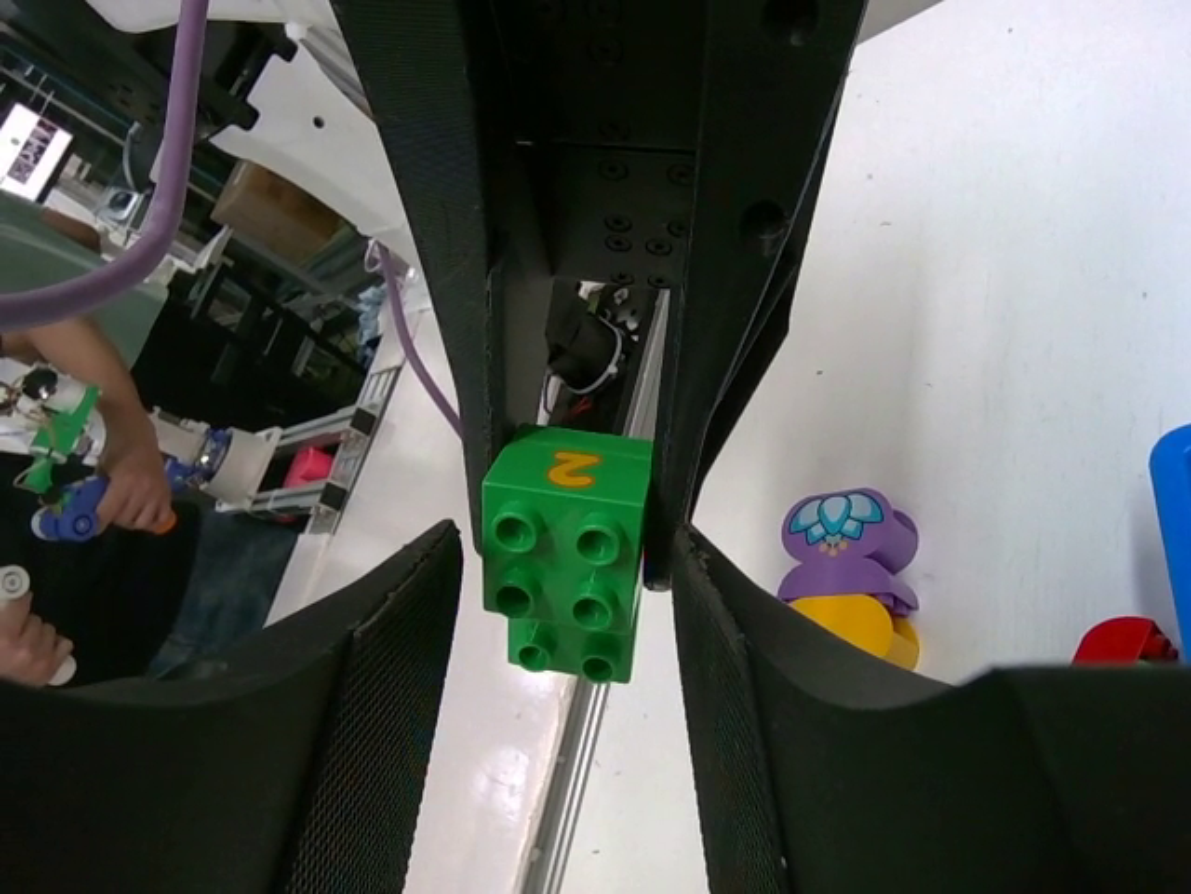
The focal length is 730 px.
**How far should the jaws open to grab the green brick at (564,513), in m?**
Around 0.031 meters.

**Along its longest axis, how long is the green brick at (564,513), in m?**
Around 0.052 meters.

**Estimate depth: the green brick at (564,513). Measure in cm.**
Around 14.1 centimeters.

